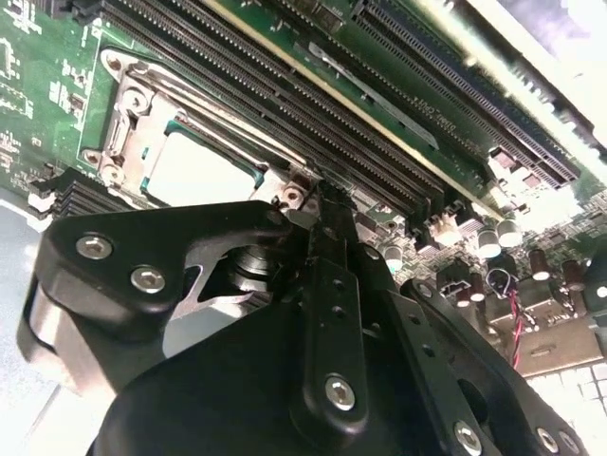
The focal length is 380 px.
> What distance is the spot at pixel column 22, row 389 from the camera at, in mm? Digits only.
169
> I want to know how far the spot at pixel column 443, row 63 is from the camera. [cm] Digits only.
10.3
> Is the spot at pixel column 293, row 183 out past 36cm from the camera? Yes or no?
No.
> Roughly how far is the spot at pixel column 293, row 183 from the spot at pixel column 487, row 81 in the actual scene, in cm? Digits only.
7.7
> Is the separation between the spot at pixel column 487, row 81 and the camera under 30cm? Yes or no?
Yes.
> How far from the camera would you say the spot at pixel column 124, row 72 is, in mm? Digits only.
130
